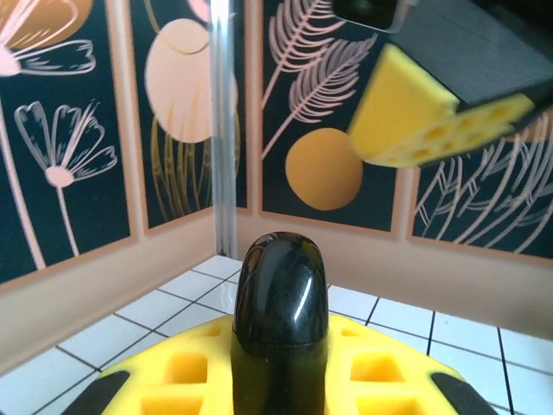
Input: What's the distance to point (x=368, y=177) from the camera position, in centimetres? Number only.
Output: 70.1
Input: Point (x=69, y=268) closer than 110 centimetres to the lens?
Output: Yes
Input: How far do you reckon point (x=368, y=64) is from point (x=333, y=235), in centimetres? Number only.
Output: 35.8
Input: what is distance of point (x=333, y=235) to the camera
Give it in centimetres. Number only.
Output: 76.6
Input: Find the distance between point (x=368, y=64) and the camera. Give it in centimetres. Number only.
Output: 64.8
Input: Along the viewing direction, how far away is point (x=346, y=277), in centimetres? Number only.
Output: 76.9
